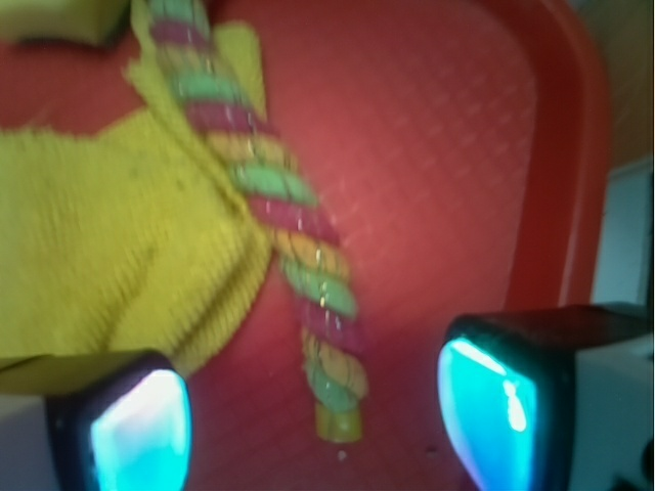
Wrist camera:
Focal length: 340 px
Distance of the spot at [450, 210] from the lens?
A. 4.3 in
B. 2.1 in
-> A
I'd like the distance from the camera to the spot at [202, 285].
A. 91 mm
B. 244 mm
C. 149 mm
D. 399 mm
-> A
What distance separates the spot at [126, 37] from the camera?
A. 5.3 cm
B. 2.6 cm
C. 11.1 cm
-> C
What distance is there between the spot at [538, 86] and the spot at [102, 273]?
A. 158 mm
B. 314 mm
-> A
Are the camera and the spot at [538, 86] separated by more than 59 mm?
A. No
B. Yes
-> B
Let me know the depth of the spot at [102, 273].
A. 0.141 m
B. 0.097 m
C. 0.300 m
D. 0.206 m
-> B
